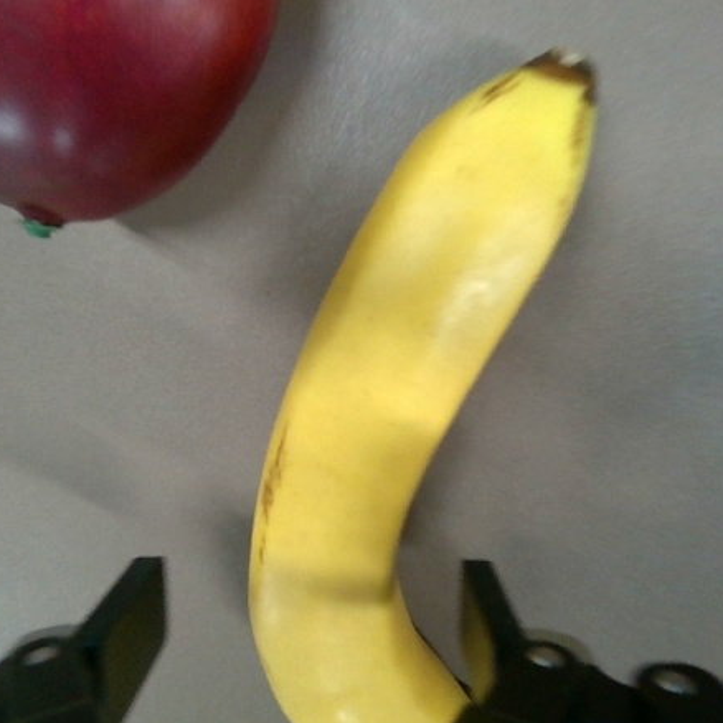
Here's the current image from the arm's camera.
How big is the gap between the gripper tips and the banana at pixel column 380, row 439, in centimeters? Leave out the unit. 5.8
